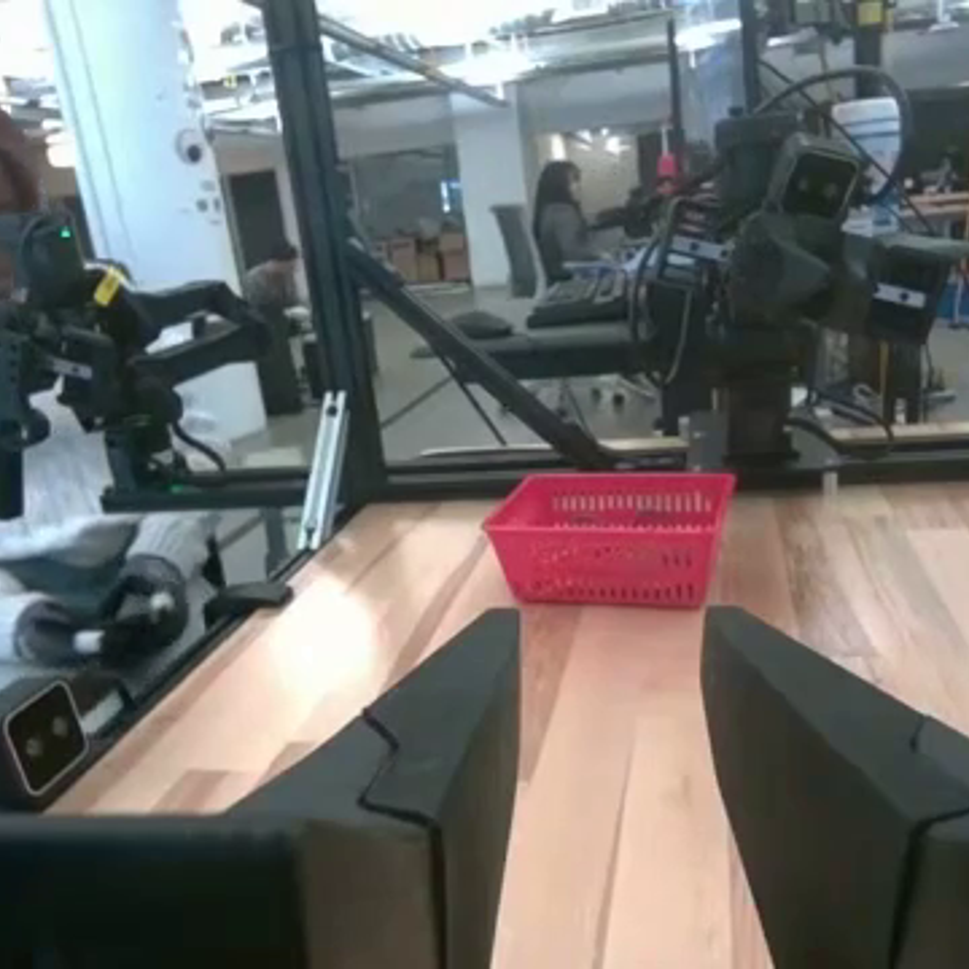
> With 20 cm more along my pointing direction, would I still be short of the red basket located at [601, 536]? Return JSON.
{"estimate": true}
